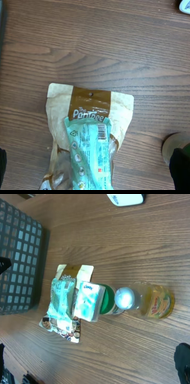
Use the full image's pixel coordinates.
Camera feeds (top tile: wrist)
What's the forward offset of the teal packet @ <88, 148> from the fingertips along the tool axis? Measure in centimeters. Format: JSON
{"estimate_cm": 13.0}

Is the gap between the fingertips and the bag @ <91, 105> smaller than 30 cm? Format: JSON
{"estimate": true}

